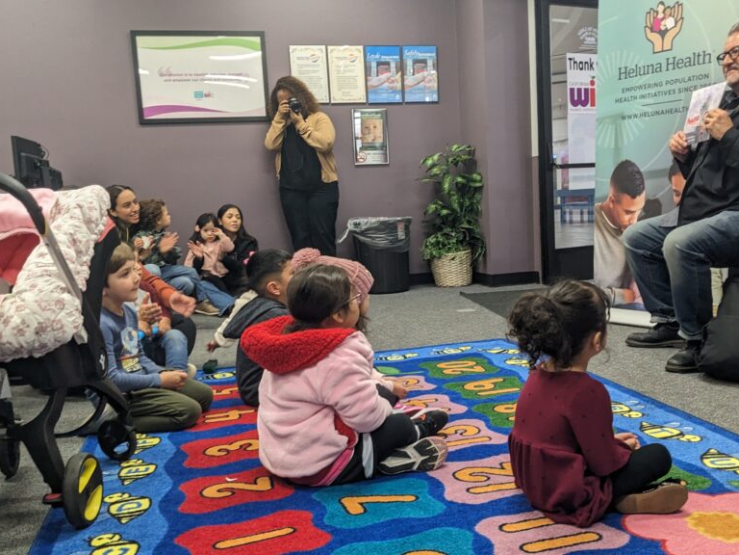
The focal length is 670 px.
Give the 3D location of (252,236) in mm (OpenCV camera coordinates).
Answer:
(-898, -315, 5220)

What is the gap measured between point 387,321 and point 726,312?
206 centimetres

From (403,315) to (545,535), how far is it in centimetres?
289

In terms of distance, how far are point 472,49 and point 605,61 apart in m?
1.78

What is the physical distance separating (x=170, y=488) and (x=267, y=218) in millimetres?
3766

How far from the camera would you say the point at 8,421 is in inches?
62.0

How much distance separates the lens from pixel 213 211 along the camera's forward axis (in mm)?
5343

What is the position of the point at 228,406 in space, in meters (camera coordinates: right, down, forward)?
(-0.53, 0.48, 2.54)

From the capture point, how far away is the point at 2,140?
16.4 feet

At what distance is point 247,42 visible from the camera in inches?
205

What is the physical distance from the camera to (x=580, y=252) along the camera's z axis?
5184mm

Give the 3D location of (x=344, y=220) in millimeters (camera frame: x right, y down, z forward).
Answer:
(-199, -471, 5529)

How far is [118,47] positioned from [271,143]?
1.32m

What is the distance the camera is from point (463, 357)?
3.02 meters

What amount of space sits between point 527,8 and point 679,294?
3189 millimetres

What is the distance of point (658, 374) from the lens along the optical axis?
257 centimetres

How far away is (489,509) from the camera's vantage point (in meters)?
1.52

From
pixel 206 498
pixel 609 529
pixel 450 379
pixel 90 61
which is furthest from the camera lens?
pixel 90 61

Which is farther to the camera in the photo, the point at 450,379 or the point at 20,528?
the point at 450,379

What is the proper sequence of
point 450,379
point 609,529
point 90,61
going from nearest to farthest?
point 609,529
point 450,379
point 90,61

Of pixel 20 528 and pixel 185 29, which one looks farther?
pixel 185 29

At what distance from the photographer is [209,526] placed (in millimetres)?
1547

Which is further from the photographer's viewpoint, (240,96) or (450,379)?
(240,96)
